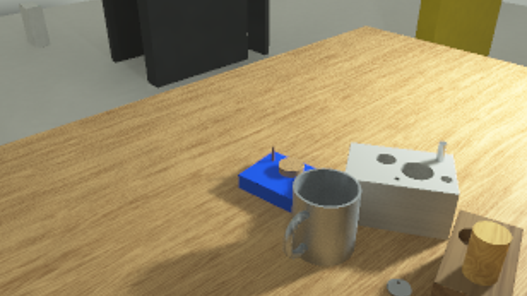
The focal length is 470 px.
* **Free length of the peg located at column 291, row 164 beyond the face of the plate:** 11 mm
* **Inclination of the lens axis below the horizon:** 31°
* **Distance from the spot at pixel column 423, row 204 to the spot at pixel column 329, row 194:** 111 mm
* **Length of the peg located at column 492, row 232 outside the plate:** 50 mm
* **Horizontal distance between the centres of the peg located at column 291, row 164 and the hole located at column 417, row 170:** 167 mm
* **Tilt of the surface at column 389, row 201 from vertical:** 0°
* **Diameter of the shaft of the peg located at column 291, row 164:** 36 mm
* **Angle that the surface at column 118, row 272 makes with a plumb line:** 90°
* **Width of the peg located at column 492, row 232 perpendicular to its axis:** 32 mm
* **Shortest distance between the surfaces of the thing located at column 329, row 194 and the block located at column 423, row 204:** 9 mm
